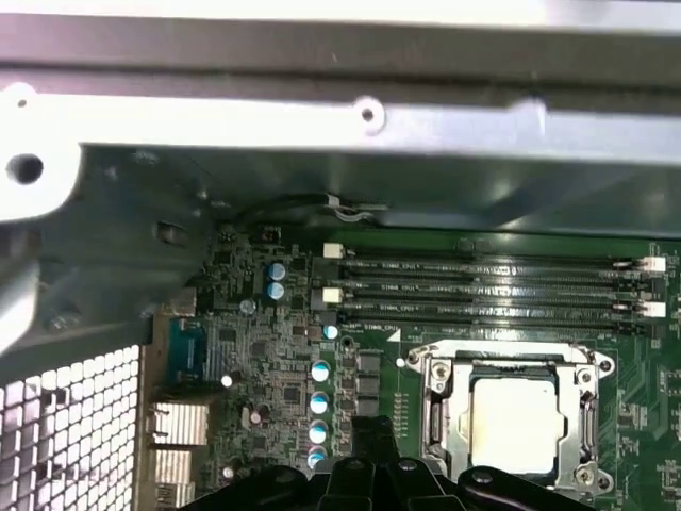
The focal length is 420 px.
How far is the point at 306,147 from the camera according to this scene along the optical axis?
2.36 inches

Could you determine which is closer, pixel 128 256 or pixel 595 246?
pixel 128 256

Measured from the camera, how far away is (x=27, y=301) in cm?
7.5

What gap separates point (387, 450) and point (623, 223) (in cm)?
14.2

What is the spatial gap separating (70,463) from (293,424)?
0.320 ft

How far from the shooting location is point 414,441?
20.2 centimetres

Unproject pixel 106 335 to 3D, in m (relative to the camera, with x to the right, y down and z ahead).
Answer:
(-0.080, 0.026, 0.143)

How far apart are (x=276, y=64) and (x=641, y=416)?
236mm

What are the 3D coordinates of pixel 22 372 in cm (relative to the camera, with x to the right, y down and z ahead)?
(-8.0, 2.8, 10.5)

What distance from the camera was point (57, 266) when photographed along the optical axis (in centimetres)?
8.2

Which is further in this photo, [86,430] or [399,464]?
[86,430]

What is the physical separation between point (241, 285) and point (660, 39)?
0.594 ft

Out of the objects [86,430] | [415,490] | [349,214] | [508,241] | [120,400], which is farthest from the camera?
[508,241]

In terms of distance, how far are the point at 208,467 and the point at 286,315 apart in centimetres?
8.2

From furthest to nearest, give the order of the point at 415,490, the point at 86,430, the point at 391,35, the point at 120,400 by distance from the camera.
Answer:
the point at 120,400, the point at 86,430, the point at 415,490, the point at 391,35

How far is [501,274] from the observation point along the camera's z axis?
20.5cm

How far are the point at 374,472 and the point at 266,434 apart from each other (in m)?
0.114

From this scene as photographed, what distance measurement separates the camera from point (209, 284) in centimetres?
20.6

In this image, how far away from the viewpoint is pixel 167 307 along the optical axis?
7.12 inches

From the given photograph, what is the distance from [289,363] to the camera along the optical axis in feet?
0.671

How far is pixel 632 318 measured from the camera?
195 mm

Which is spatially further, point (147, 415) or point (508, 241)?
point (508, 241)

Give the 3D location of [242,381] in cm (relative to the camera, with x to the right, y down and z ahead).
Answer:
(-4.8, 5.9, 20.4)
